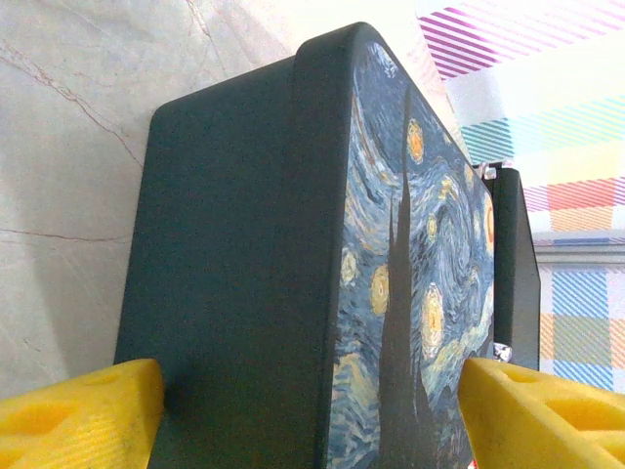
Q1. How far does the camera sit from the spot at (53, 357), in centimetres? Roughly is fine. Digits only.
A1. 10

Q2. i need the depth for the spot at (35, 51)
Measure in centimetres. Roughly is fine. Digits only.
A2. 10

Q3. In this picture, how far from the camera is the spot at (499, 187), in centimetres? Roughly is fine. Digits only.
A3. 38

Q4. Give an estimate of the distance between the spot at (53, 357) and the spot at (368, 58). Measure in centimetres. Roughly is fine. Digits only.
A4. 11

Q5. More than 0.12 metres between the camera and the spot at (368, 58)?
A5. no

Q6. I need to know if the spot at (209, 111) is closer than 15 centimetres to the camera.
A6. yes

